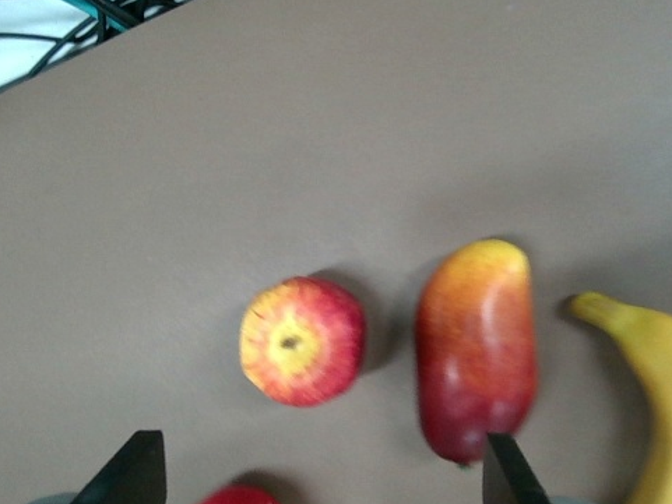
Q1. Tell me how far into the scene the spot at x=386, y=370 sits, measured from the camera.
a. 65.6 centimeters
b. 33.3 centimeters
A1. b.

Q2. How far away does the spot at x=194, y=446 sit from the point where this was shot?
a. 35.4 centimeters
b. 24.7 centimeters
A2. a.

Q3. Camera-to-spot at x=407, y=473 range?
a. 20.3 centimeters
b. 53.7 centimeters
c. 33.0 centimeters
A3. c.

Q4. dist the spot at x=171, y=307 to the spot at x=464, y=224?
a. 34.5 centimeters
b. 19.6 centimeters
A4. b.

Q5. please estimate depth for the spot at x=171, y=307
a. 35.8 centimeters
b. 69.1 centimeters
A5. a.

